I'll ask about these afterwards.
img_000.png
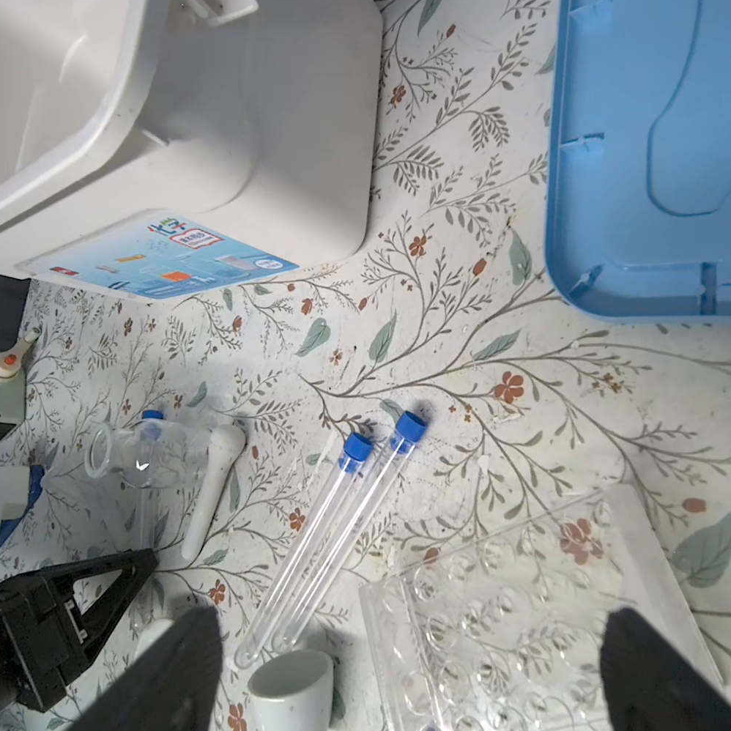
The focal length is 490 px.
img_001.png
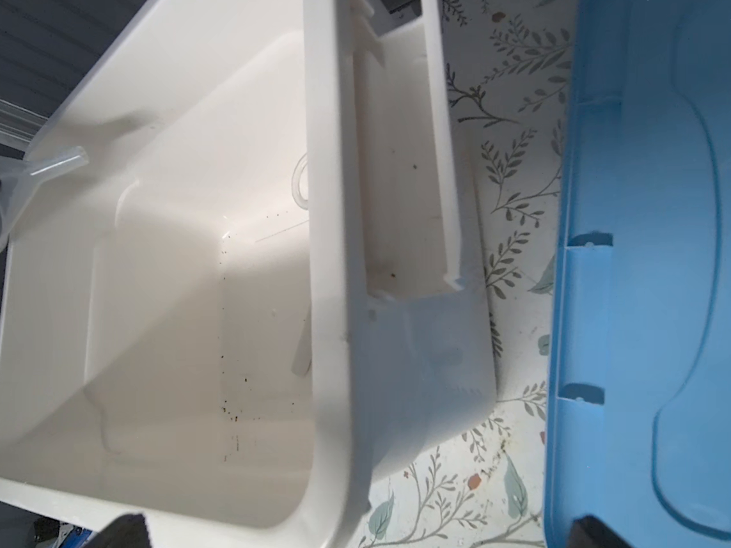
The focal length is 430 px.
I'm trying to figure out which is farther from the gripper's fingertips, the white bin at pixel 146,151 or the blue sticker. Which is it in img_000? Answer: blue sticker
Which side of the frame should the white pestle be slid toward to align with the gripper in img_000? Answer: right
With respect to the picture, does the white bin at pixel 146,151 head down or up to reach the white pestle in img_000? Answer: down
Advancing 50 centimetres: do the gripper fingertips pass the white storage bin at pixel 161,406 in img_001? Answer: Yes
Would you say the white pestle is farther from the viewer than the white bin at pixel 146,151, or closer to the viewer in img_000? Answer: farther
